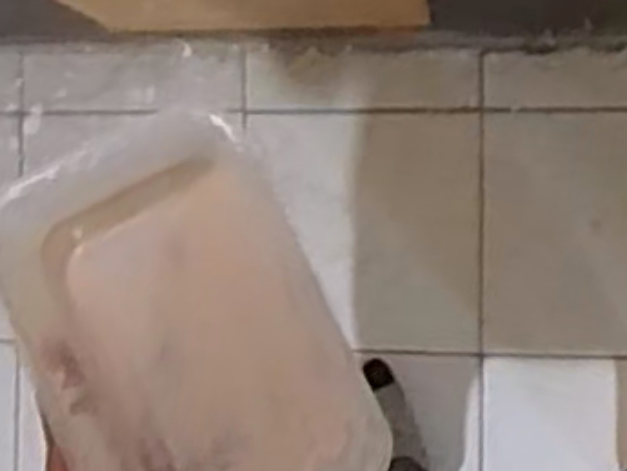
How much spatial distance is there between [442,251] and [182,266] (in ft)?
3.157

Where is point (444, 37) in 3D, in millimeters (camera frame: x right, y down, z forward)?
(161, -244, 1408)

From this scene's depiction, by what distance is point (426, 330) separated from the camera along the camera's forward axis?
4.696ft

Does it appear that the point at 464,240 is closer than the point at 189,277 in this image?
No

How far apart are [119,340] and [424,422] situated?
3.233 feet

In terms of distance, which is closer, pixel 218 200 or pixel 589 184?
pixel 218 200

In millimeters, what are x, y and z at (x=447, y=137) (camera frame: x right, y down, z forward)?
(167, -122, 1421)

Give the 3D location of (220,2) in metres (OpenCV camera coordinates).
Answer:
(-0.098, -0.245, 1.205)

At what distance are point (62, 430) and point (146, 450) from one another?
0.043 m

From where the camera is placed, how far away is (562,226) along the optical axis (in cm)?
141.0

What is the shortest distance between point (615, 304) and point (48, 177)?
3.448 ft

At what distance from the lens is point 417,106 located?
1.419 metres

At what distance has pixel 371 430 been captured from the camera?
0.471 meters

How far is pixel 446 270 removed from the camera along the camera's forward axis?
1.430 m

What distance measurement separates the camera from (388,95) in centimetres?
142.4

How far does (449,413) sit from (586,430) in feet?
0.541

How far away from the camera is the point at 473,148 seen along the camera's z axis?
141.9 cm

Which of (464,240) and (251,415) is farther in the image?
(464,240)

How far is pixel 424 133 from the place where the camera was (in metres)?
1.423

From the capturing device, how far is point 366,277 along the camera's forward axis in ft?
4.731

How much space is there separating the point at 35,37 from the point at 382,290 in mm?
554
